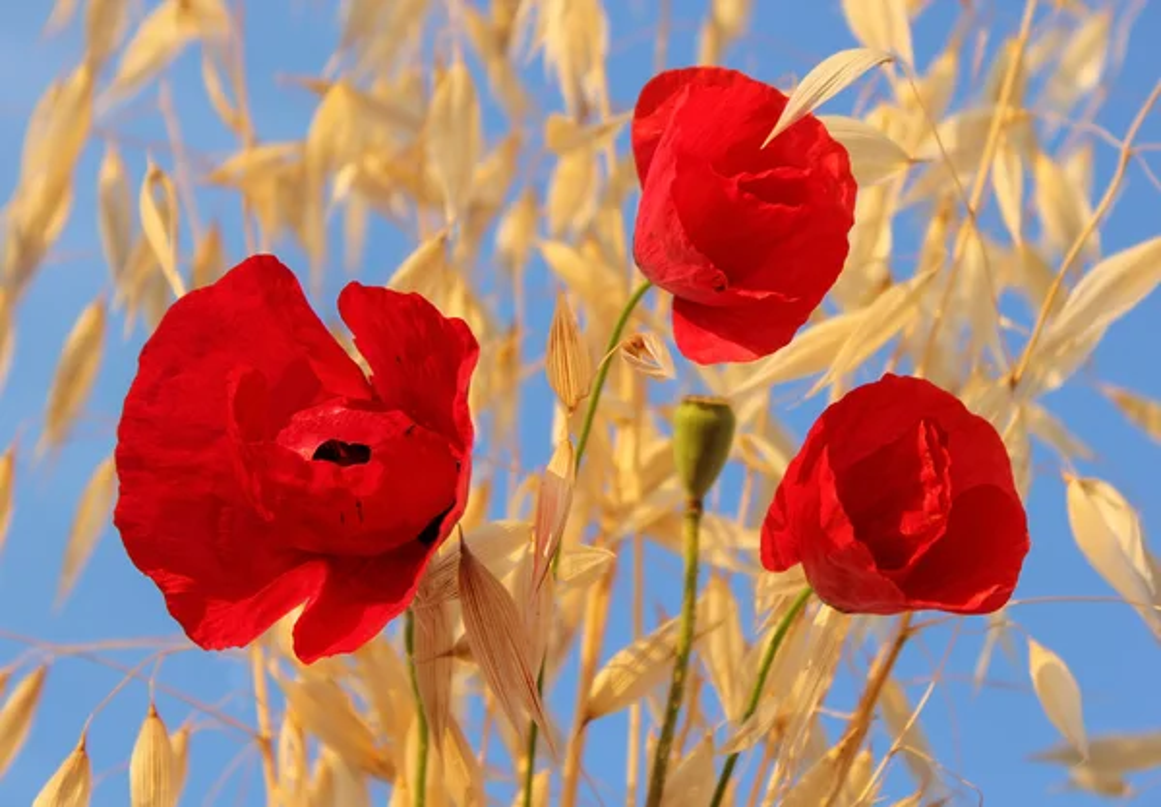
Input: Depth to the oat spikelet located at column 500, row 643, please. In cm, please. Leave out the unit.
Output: 38.3
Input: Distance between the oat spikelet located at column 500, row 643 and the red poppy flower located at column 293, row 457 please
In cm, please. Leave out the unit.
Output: 4.4
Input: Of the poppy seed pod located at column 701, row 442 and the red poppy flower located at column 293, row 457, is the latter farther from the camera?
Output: No
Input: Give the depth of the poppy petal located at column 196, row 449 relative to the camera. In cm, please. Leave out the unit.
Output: 38.6
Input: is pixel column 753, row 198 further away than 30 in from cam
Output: No
